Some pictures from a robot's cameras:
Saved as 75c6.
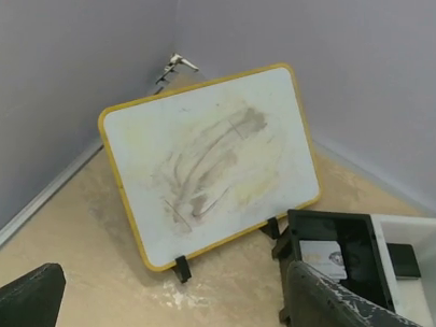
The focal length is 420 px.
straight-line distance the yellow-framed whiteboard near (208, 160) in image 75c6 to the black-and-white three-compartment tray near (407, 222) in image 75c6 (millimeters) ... 292
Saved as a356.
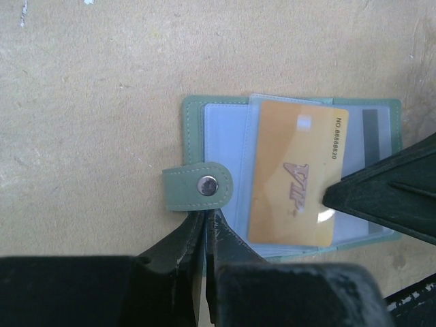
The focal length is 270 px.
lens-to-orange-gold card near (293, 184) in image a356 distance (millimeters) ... 160
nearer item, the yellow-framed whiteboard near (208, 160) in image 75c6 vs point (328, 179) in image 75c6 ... yellow-framed whiteboard near (208, 160) in image 75c6
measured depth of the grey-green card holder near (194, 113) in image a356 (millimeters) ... 150
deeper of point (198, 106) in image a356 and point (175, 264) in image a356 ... point (198, 106) in image a356
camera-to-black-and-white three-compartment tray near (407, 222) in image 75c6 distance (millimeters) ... 591
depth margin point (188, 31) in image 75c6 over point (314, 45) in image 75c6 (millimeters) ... 105
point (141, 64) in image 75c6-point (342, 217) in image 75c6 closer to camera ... point (342, 217) in image 75c6
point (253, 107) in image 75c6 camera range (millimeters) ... 599
